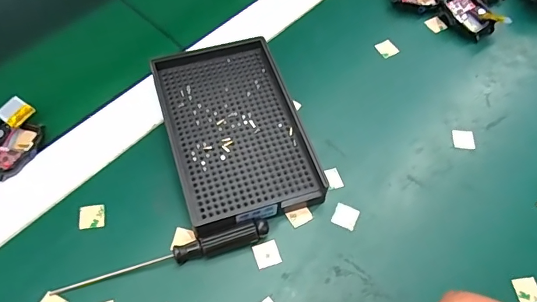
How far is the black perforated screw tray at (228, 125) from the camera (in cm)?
31.3
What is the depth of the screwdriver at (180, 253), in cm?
26.8
